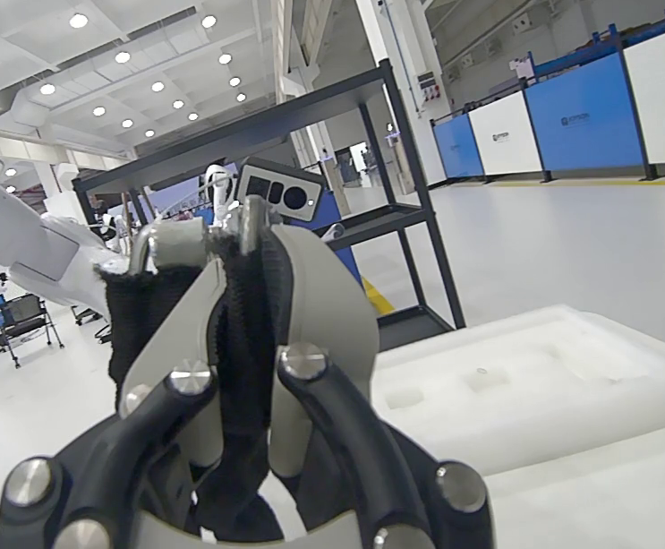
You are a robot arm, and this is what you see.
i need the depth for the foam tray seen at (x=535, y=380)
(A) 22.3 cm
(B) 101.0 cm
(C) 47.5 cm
(C)
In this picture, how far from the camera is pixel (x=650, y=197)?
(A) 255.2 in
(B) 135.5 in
(B)
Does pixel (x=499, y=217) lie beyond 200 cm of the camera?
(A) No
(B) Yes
(B)
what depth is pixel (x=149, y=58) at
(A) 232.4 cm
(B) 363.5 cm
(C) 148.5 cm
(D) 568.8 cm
(D)
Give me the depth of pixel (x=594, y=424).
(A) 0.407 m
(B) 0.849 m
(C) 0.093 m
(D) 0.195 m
(A)
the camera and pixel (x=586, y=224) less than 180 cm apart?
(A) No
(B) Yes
(A)
